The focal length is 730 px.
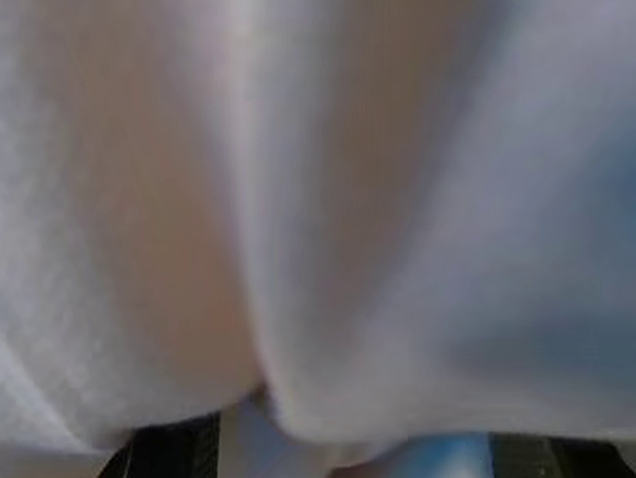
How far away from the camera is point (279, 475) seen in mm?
88

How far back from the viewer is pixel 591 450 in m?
0.078

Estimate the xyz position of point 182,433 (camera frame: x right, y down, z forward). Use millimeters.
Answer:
(-14, 20, 71)

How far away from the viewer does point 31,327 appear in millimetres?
71

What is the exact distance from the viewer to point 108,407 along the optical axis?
0.071 metres

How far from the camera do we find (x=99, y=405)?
71mm

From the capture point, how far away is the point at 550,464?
0.258 ft

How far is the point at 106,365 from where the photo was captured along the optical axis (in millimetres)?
71

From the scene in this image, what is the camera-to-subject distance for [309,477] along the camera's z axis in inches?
3.73

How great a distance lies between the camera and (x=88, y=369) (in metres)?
0.071
